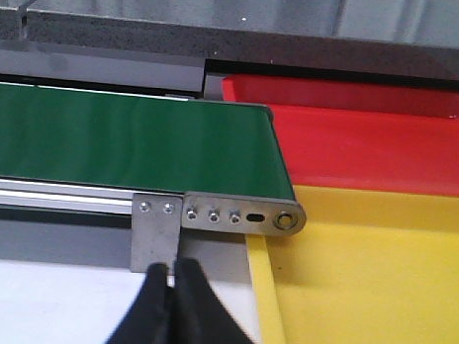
Prompt: Is the fingertip distance to the yellow tray near (373, 297) shorter than 0.15 m?
Response: no

Prompt: How far does the TCP still need to travel forward to reach the level of the metal bracket near (155, 212)? [meters]
Response: 0.194

Prompt: Please say if the metal bracket near (155, 212) is on the left or right of the tool.
Response: left

